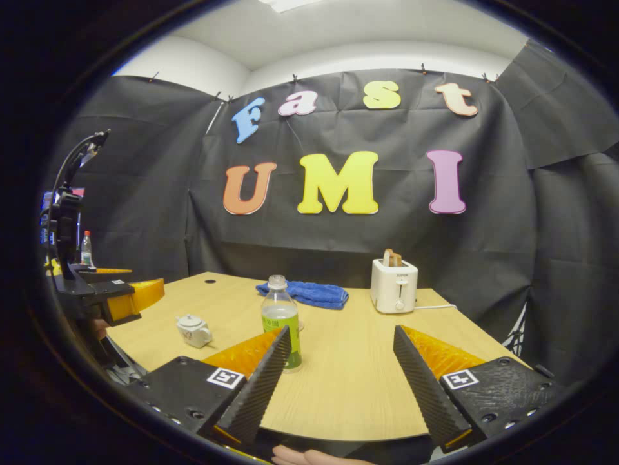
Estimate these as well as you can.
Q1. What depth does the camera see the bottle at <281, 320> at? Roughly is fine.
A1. approx. 0.28m

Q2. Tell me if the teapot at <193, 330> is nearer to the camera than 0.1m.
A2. no

